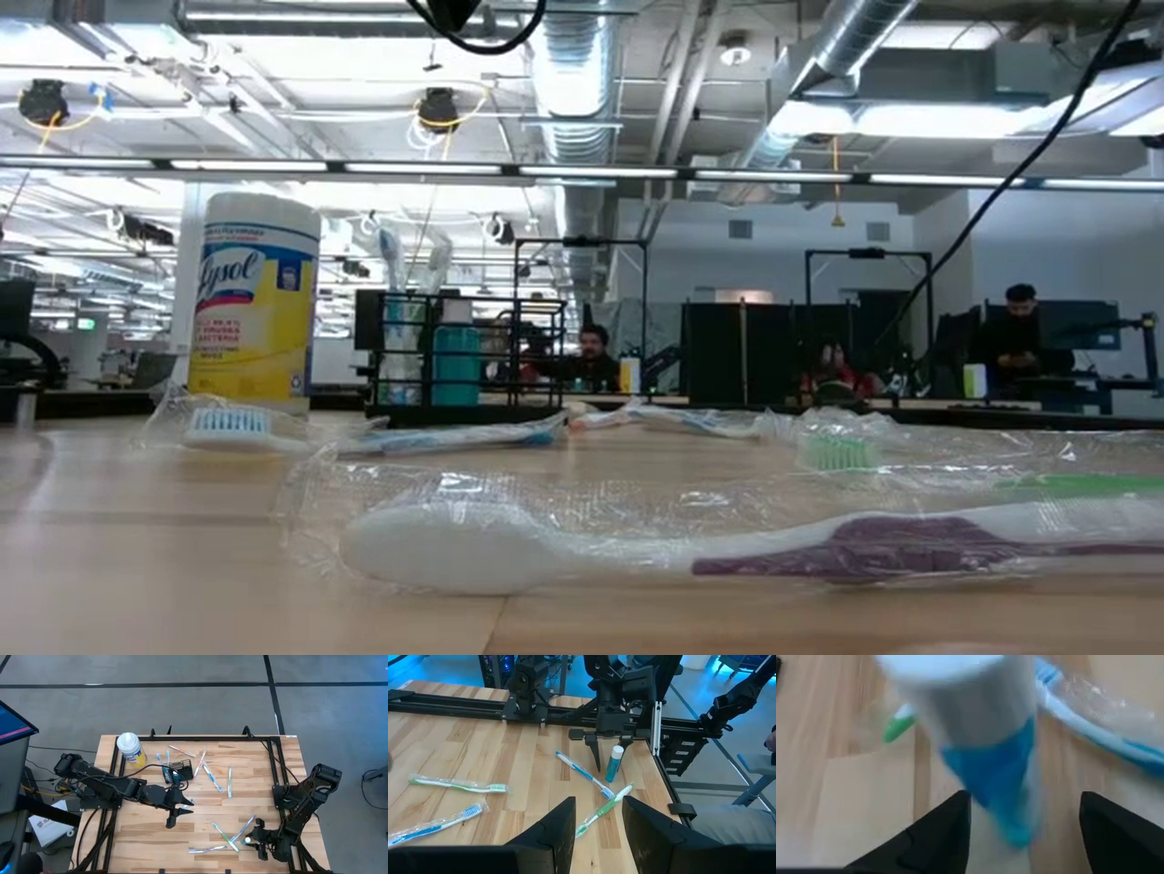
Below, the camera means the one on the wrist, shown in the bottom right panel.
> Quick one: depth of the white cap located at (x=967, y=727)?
About 5.0 cm
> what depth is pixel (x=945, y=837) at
About 7.4 cm
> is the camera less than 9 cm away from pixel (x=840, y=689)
No
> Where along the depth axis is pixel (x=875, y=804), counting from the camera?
About 13.8 cm
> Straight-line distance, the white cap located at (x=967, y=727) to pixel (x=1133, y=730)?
About 9.6 cm
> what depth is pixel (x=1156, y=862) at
About 6.1 cm
